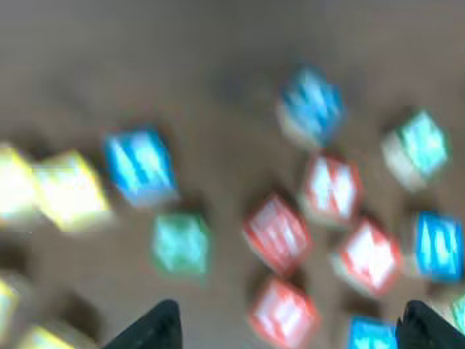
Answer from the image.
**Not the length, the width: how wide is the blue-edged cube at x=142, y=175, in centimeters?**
3.5

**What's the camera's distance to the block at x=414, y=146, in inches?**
11.2

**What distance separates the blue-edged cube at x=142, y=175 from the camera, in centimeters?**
25.1

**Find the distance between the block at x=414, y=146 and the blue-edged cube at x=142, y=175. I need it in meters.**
0.173

